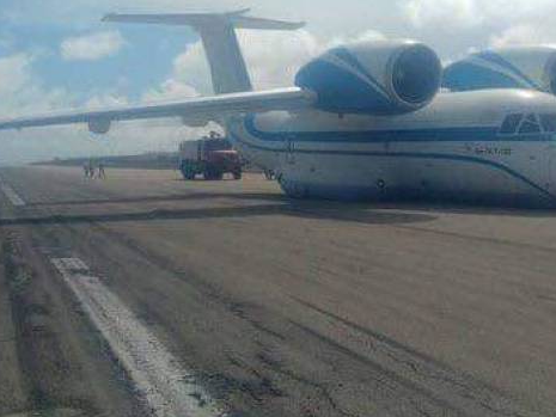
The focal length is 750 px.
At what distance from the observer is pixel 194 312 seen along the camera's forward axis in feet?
24.8

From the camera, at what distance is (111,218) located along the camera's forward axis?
19.5 metres

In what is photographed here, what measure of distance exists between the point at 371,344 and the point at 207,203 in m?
19.0

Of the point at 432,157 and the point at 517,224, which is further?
the point at 432,157

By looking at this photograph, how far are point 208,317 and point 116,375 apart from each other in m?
1.95

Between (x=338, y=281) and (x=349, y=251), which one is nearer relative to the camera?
(x=338, y=281)

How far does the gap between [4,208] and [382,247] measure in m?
16.4

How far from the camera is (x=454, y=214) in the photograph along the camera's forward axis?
61.4 ft

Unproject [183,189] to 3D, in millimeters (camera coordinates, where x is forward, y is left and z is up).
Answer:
(35949, 4555, 923)

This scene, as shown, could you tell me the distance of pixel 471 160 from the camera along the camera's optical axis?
20.4 m

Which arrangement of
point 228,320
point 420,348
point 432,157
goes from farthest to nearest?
point 432,157 > point 228,320 > point 420,348

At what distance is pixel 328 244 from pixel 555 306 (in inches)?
233

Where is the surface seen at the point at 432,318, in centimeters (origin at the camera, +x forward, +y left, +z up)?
(712, -148, -105)

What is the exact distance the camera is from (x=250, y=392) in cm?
505

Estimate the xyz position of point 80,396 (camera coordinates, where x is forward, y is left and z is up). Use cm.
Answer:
(502, 133, -126)

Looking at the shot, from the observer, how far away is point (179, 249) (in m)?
12.7

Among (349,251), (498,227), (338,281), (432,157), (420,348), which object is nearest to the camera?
(420,348)

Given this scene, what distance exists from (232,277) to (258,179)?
1601 inches

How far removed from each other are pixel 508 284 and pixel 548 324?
6.73ft

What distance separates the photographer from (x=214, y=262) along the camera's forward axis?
36.4ft

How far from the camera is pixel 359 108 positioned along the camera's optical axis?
72.4ft

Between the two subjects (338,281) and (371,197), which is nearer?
(338,281)

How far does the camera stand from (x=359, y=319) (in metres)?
7.13
